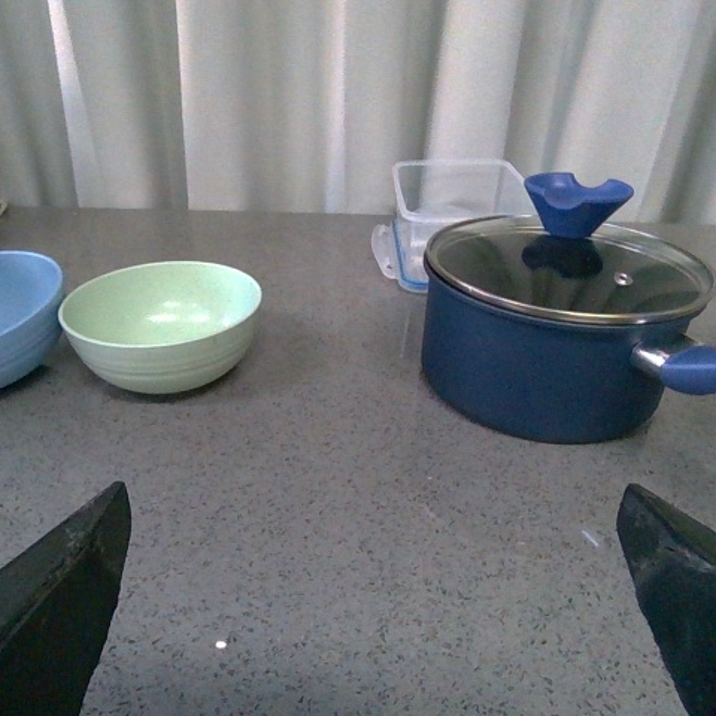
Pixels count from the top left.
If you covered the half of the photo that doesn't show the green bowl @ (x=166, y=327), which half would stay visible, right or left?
left

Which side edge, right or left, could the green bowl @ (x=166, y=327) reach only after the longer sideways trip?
right

